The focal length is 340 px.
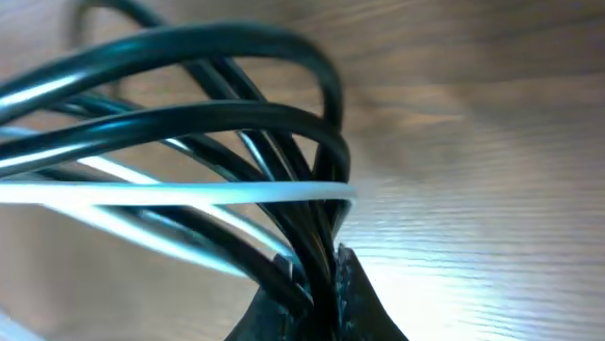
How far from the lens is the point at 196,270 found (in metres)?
0.30

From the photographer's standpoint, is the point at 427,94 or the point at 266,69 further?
the point at 266,69

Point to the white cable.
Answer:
(183, 194)

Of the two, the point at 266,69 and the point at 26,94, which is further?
the point at 266,69

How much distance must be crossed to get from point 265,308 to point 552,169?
0.641 ft

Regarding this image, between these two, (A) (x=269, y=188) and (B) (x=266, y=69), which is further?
(B) (x=266, y=69)

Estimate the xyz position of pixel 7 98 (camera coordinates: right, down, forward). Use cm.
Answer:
(-5.6, -1.4, 6.4)

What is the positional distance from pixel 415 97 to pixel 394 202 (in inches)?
2.79

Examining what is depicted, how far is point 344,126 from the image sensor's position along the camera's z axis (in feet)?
0.79

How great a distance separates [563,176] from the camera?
0.19 meters

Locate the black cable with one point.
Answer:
(236, 118)

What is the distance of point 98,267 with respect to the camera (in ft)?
1.17

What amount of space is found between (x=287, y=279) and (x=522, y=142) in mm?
181

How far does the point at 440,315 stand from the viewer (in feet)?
0.70

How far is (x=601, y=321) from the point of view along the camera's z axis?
0.591ft

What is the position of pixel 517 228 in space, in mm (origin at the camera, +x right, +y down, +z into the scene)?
(127, 34, 196)

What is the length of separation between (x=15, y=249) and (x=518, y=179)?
550mm

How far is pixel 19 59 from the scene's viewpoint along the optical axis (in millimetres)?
419

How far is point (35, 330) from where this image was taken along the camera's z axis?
0.41m
